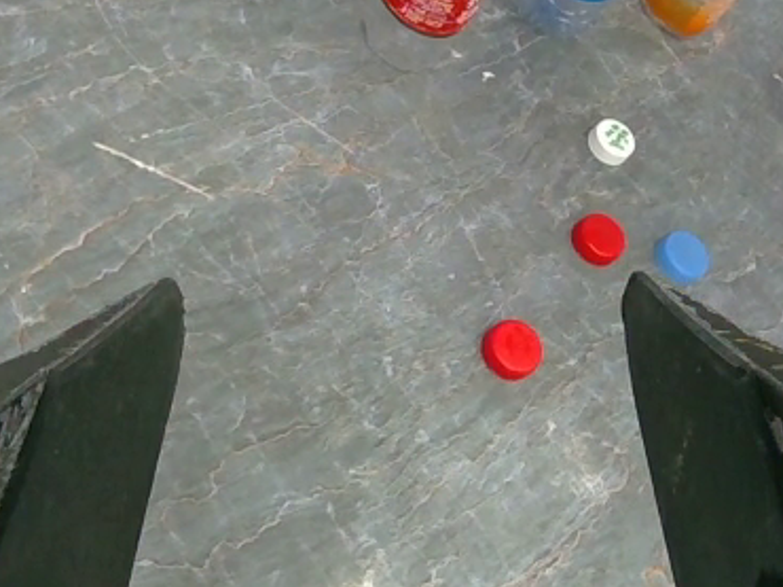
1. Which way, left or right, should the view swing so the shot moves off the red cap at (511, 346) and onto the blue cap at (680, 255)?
right
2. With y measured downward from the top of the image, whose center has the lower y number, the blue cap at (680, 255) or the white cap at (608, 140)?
the white cap
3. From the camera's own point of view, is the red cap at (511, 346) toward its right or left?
right
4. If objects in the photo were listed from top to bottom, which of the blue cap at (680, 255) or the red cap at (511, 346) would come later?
the red cap
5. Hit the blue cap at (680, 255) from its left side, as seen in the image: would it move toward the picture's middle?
no
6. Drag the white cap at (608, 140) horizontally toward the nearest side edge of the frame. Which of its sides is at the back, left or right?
left
